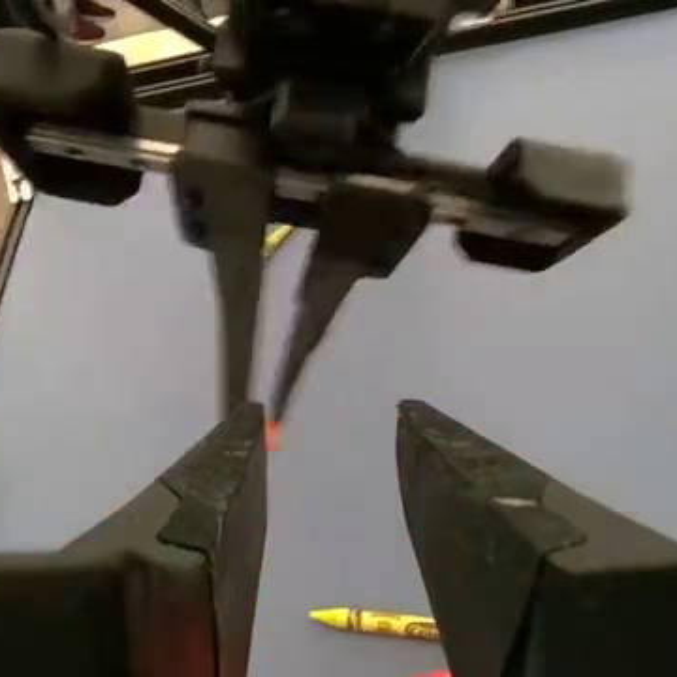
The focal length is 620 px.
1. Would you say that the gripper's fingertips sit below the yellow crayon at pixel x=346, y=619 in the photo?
no
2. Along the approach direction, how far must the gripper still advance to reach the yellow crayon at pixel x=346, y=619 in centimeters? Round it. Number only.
12
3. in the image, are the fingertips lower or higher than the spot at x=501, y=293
lower
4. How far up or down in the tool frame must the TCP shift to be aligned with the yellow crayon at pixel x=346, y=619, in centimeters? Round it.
16 down
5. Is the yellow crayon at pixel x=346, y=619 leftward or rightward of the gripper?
right
